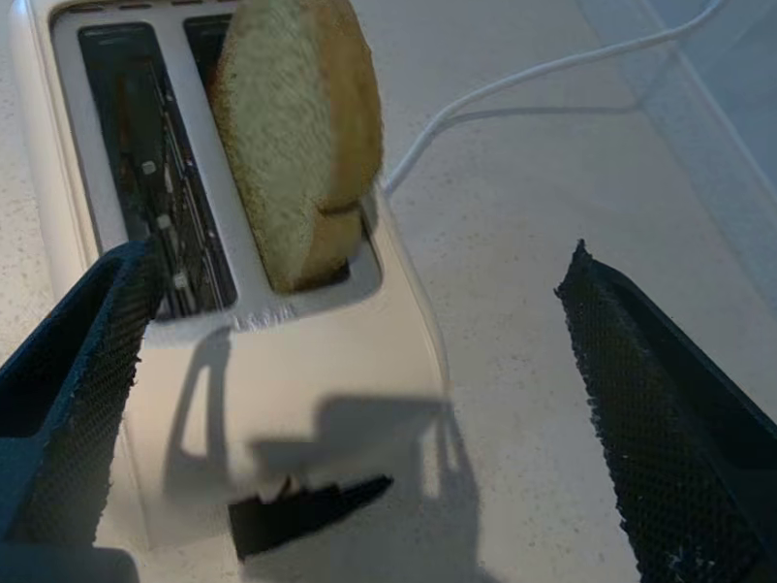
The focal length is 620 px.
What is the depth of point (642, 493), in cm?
9.1
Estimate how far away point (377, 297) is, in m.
0.217
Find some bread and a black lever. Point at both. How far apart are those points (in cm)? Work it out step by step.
Bread: pixel (299, 120), depth ~ 18.7 cm
Black lever: pixel (299, 514), depth ~ 20.1 cm
Gap in the image plane ~ 12.4 cm
Depth gap = 20.1 - 18.7 = 1.4 cm
Distance = sqrt(gap in the image plane**2 + depth gap**2) = sqrt(12.4**2 + 1.4**2) = 12.5 cm
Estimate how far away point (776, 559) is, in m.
0.065
